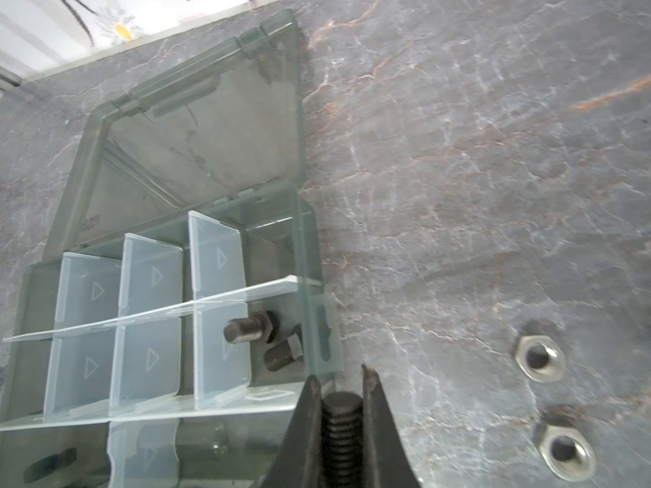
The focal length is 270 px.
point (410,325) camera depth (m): 0.192
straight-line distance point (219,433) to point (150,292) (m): 0.121
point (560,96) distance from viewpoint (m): 0.182
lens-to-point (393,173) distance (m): 0.218
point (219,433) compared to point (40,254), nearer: point (219,433)
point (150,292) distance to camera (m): 0.241
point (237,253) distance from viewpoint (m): 0.245
